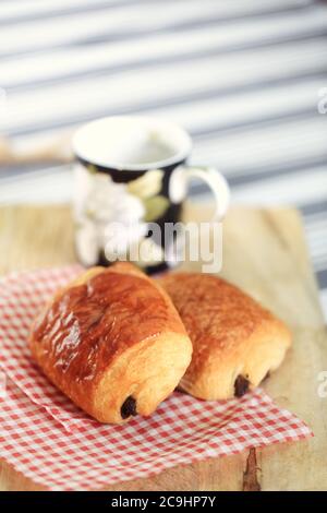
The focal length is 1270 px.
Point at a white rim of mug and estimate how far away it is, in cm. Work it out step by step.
Position in the image: (132, 166)
Endpoints: (72, 143), (191, 144)
Size in pixels = sqrt((191 - 72)^2 + (144 - 143)^2) = 119 px
Real size: about 8.1 cm
Depth = focal length * real size / size in pixels = 1270 * 8.1 / 119 = 86.4 cm
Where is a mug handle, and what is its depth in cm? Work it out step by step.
Position in the image: (207, 178)
Endpoints: (171, 175), (229, 198)
Size in pixels = sqrt((229 - 171)^2 + (198 - 175)^2) = 62 px
Real size: about 4.3 cm
Depth = focal length * real size / size in pixels = 1270 * 4.3 / 62 = 88.1 cm
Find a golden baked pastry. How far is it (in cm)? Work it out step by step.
Position in the image: (112, 343)
Endpoints: (57, 293), (168, 394)
Size in pixels = sqrt((168 - 57)^2 + (394 - 293)^2) = 150 px
Real size: about 8.8 cm
Depth = focal length * real size / size in pixels = 1270 * 8.8 / 150 = 74.5 cm
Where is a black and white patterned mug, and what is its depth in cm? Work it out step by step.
Position in the image: (133, 189)
Endpoints: (107, 264), (157, 118)
Size in pixels = sqrt((157 - 107)^2 + (264 - 118)^2) = 154 px
Real size: about 10.6 cm
Depth = focal length * real size / size in pixels = 1270 * 10.6 / 154 = 87.4 cm
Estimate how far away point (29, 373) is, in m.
0.780
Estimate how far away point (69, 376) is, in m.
0.747
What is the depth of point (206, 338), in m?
0.767
